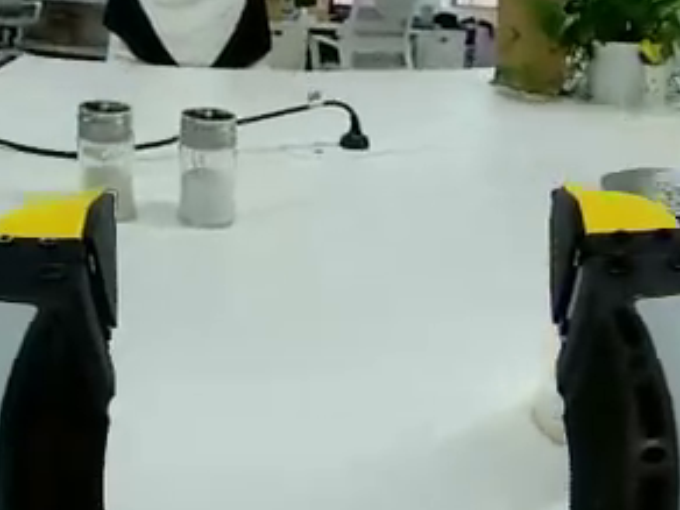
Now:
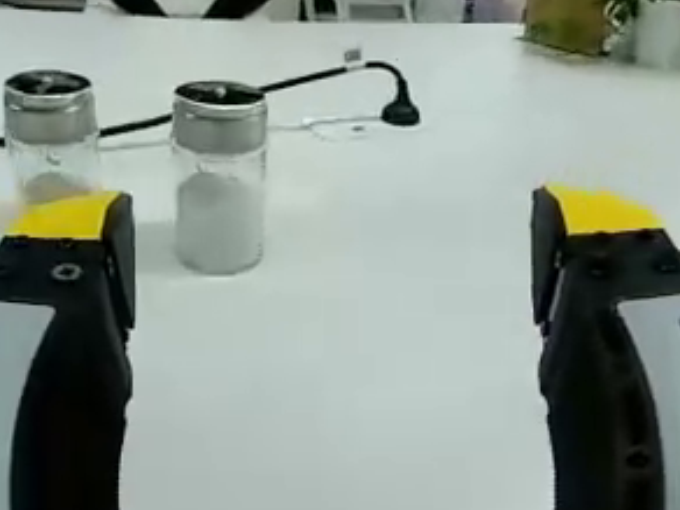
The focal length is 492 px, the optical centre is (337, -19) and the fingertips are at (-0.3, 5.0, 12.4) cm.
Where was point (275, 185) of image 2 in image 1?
[251, 196]
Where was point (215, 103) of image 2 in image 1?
[207, 119]
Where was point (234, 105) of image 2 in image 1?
[219, 121]
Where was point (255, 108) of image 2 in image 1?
[227, 126]
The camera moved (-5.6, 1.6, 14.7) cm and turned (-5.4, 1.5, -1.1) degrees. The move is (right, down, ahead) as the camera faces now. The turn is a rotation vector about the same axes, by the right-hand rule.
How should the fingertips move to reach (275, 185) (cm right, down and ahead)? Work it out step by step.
In image 1: (251, 196)
Lens distortion: too large to triangulate
Depth by eye ≈ 30.3 cm
Right of the camera ≈ -4.1 cm
Down from the camera ≈ 13.4 cm
Offset = (right, down, depth) - fingertips = (-4.1, 13.4, 30.3) - (-0.3, 5.0, 12.4) = (-3.8, 8.4, 17.9) cm
Would closing now pinch that exact spot? no
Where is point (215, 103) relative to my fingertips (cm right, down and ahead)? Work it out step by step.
In image 1: (207, 119)
Lens distortion: too large to triangulate
Depth by eye ≈ 20.5 cm
Right of the camera ≈ -5.3 cm
Down from the camera ≈ 5.3 cm
Offset = (right, down, depth) - fingertips = (-5.3, 5.3, 20.5) - (-0.3, 5.0, 12.4) = (-5.0, 0.3, 8.1) cm
Would closing now pinch that exact spot? no
